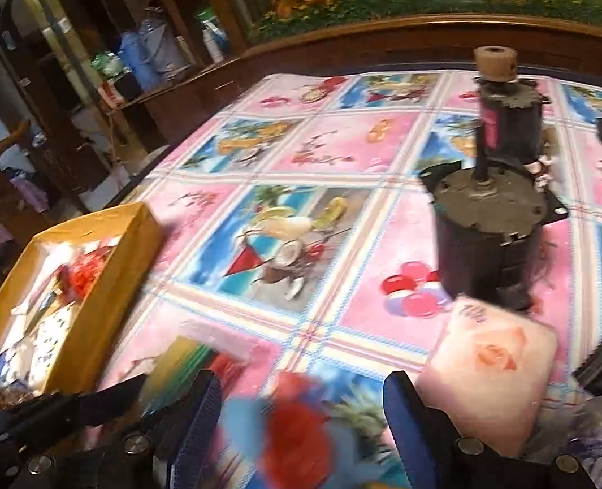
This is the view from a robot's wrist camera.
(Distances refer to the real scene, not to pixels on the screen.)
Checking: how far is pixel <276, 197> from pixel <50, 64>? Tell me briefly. Straight line: 4456 mm.
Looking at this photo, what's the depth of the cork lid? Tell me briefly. Roughly 208 mm from the viewpoint.
